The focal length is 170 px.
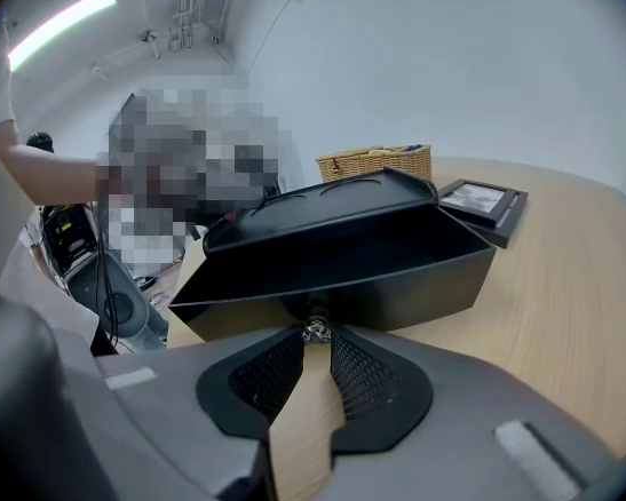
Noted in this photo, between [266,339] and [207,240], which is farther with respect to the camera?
[207,240]

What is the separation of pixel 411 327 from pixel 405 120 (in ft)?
3.09

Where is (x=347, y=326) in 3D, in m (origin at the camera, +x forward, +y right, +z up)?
(0.103, 0.021, -0.048)

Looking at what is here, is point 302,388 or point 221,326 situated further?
point 221,326

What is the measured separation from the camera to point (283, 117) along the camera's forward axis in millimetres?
1489

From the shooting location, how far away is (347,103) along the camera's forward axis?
33.42 inches

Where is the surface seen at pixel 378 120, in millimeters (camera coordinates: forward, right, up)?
(763, 353, 712)

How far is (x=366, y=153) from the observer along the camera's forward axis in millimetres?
369

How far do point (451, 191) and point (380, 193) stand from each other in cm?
19.4

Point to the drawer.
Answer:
[354, 253]

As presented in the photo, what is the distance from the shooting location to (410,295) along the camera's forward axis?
109mm

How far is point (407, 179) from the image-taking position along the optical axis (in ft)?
0.57

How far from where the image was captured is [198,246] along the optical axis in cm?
41.4

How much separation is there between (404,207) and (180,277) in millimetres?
393

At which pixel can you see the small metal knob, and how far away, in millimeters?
[316,327], 105 millimeters

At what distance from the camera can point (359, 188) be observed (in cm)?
21.0

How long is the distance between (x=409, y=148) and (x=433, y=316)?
15.78 inches

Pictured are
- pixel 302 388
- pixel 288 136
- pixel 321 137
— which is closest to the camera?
pixel 302 388

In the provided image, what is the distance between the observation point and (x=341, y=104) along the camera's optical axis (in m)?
0.89
